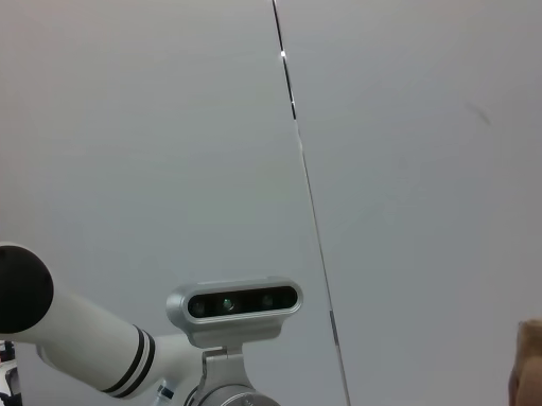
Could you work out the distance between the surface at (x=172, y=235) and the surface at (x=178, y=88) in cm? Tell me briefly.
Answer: Close to 18.9 cm.
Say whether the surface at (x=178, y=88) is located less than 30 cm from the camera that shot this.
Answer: no
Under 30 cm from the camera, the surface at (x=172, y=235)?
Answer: no
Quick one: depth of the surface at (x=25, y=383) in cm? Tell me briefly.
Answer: Looks like 79.3 cm.
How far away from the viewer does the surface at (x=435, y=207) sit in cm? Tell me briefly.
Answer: 81.5 cm, roughly.
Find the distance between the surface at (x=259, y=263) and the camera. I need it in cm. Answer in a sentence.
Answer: The depth is 80.4 cm.
